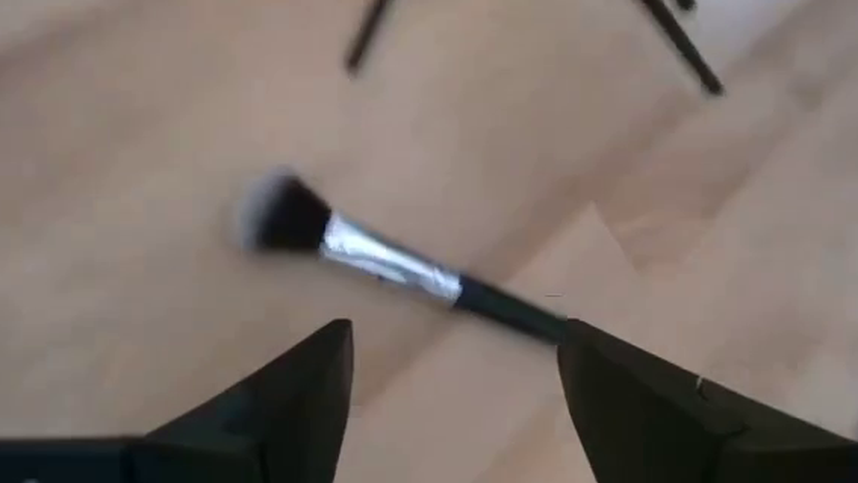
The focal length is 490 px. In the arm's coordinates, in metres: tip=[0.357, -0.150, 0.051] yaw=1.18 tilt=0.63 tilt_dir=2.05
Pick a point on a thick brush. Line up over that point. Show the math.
Thick brush: at (379, 262)
Where the gripper would land: (377, 336)
Gap right in the picture ~ -0.001 m
Gap up in the picture ~ 0.023 m
Picture right, in the arm's axes = (cos(yaw), sin(yaw)) = (cos(1.18), sin(1.18)) = (0.381, 0.925)
Picture up, in the arm's axes = (-sin(yaw), cos(yaw)) = (-0.925, 0.381)
Move = gap right * picture right + gap up * picture up = -0.001 * (0.381, 0.925) + 0.023 * (-0.925, 0.381) = (-0.022, 0.008) m
Target = tip + move = (0.357, -0.150) + (-0.022, 0.008) = (0.335, -0.142) m
Length of the move = sqrt((-0.022)**2 + 0.008**2) = 0.023 m
Already lined up (within 0.02 m)? 0.023 >= 0.02, so no
